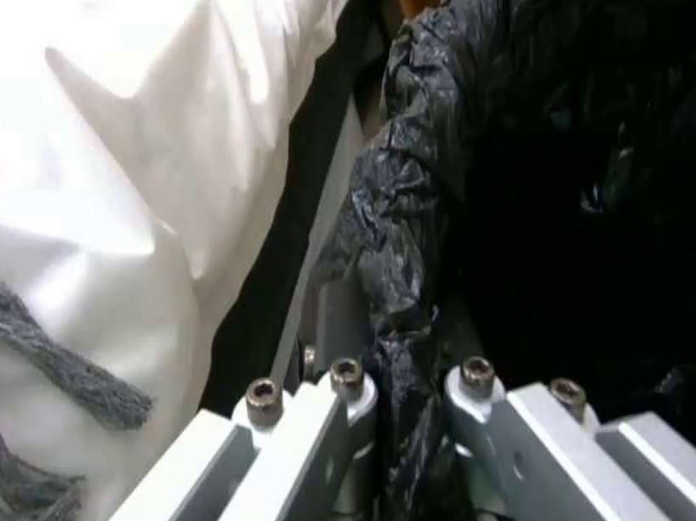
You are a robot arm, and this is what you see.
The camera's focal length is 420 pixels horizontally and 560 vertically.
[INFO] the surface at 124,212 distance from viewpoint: 0.235 m.
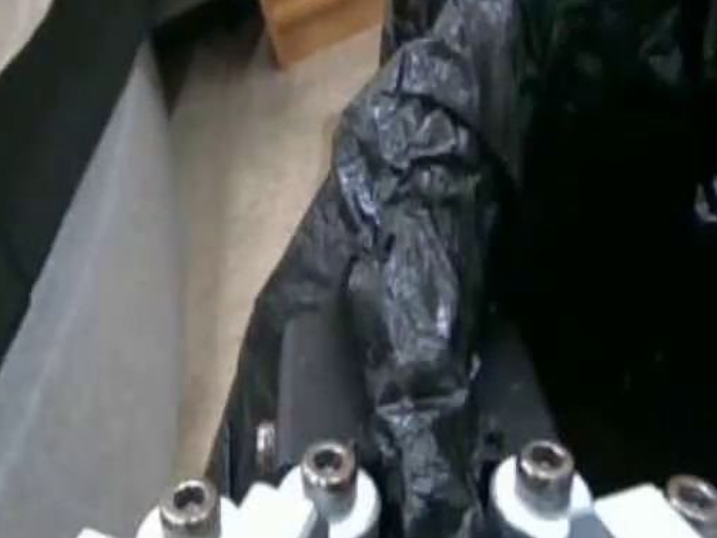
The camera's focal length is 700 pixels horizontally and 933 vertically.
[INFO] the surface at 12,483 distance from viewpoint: 0.421 m.
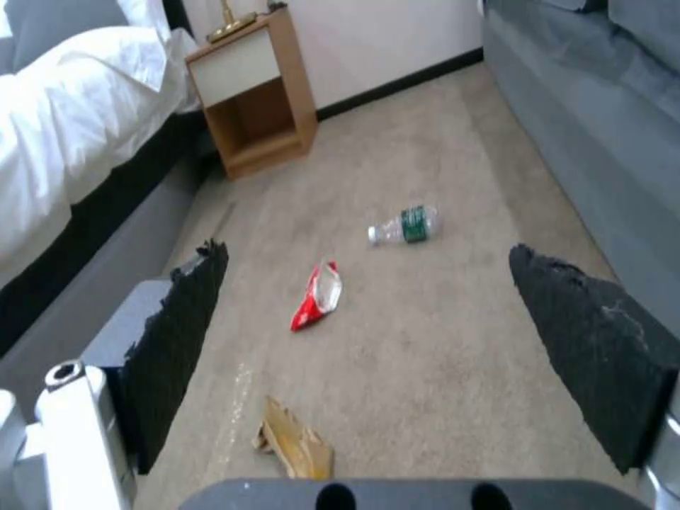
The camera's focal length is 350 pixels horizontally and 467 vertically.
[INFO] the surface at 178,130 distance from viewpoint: 1.460 m.
